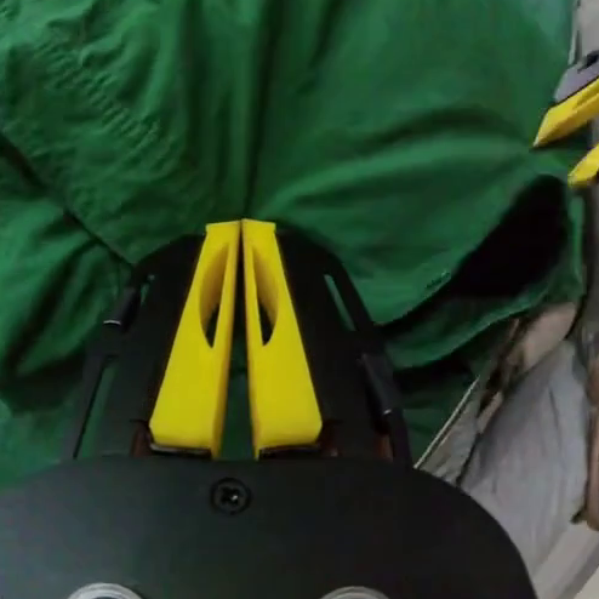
> Point to the shirt.
(226, 43)
